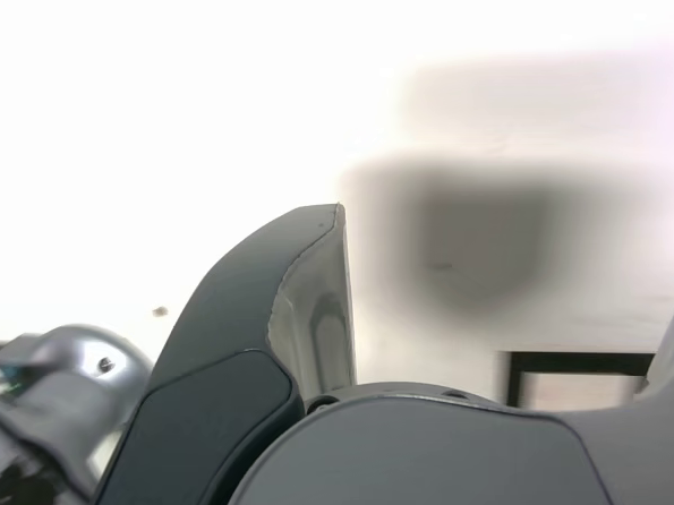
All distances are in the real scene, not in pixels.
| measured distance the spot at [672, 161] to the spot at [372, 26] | 15.7 cm |
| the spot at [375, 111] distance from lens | 22.2 cm |
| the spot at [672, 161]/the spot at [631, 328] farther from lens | the spot at [631, 328] |
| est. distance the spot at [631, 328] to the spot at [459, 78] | 17.8 cm |
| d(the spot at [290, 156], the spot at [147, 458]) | 19.7 cm |
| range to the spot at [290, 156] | 24.1 cm |
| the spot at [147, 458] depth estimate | 6.1 cm |
